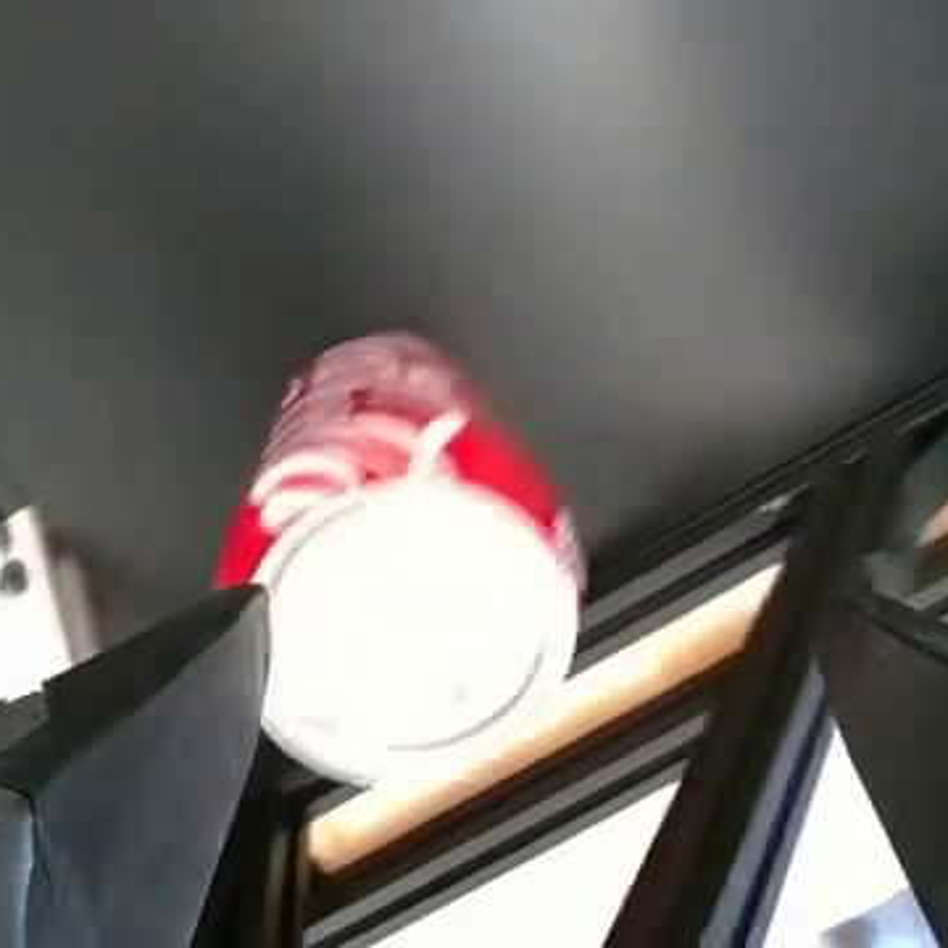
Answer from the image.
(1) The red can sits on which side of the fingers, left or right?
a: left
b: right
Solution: a
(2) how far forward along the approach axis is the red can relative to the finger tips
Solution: 19 millimetres.
